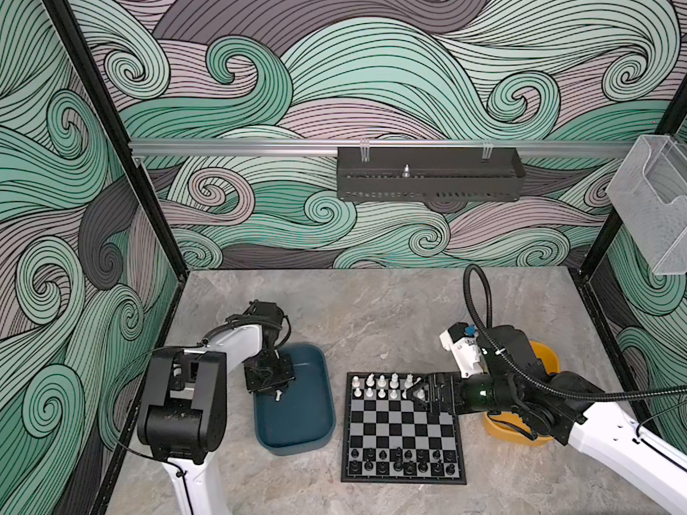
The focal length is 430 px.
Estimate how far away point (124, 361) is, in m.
0.998
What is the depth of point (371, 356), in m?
1.060
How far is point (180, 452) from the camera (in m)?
0.554
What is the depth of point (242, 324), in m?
0.704
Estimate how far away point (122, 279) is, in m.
0.997
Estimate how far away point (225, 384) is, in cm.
57.2
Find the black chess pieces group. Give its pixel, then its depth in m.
(404, 461), 0.861 m
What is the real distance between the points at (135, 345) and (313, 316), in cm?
44.3
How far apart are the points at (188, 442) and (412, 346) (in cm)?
65.6
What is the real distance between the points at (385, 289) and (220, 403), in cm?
72.2
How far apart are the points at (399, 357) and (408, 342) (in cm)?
5.3
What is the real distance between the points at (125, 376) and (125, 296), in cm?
18.9
